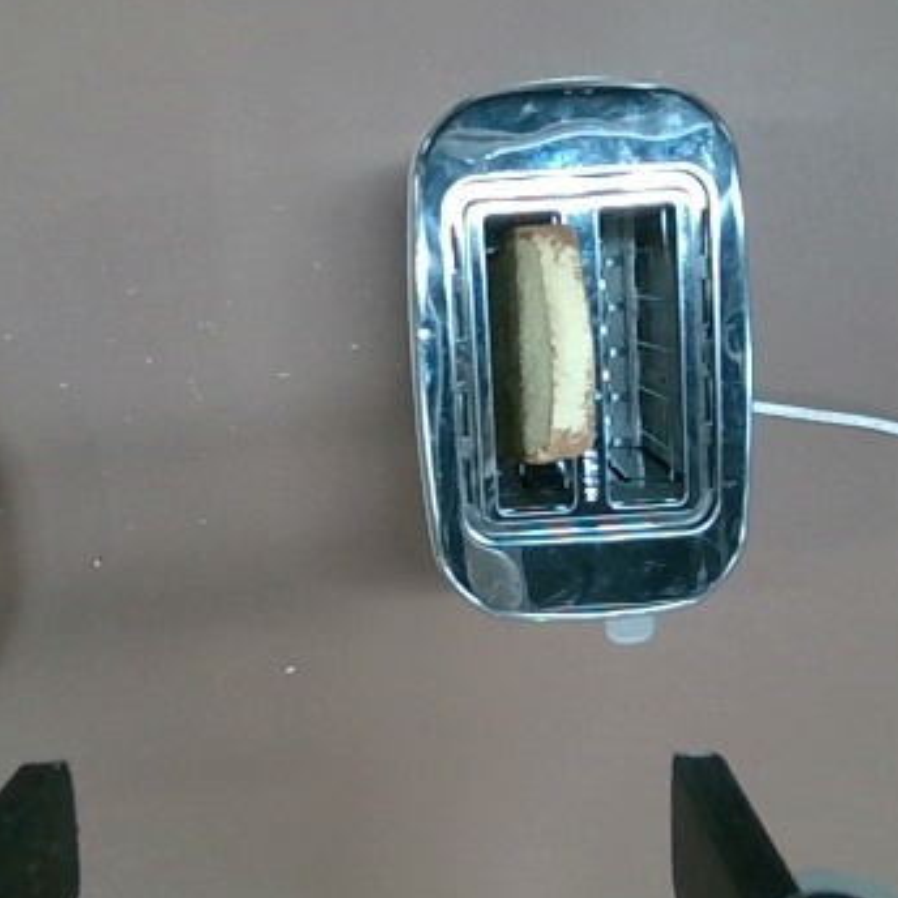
[request] Homework: in the wrist camera image, how far above or below the gripper axis is the bread located at x=536, y=280?
(A) down: 8.3 cm
(B) up: 8.3 cm
[reply] (B) up: 8.3 cm
[request] Forward gap along the tool axis between gripper tips and the bread located at x=536, y=280?
(A) 13.1 cm
(B) 27.6 cm
[reply] (B) 27.6 cm
[request] Looking at this frame, should the TCP go left to align with the bread located at x=536, y=280?
(A) No
(B) Yes
[reply] (A) No
